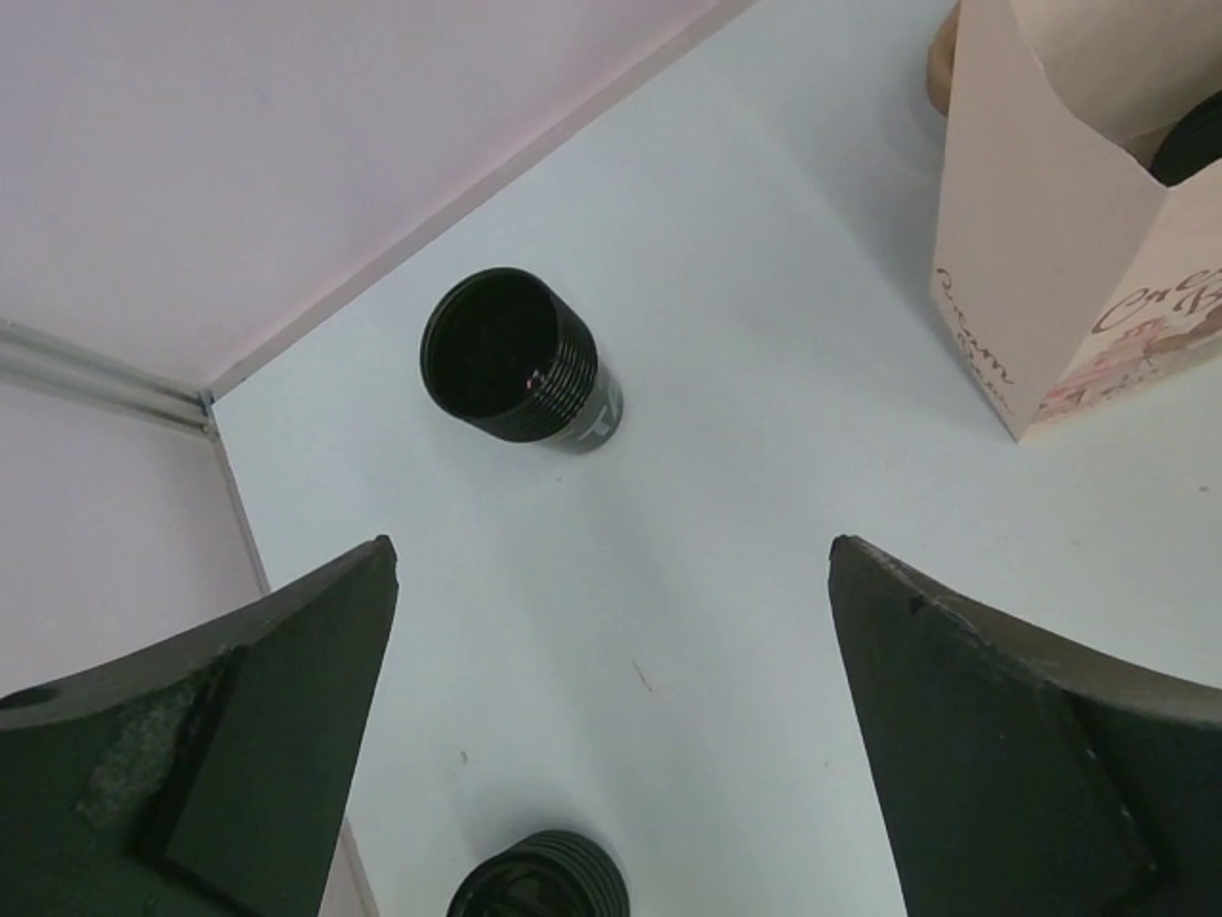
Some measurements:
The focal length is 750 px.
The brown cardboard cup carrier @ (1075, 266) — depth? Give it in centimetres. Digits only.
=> 26.3
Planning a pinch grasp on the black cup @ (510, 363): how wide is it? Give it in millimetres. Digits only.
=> 84
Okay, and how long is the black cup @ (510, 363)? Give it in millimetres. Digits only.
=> 137
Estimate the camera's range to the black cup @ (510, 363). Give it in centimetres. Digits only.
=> 48.3
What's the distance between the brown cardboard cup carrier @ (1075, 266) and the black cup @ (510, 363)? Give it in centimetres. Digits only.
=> 32.0
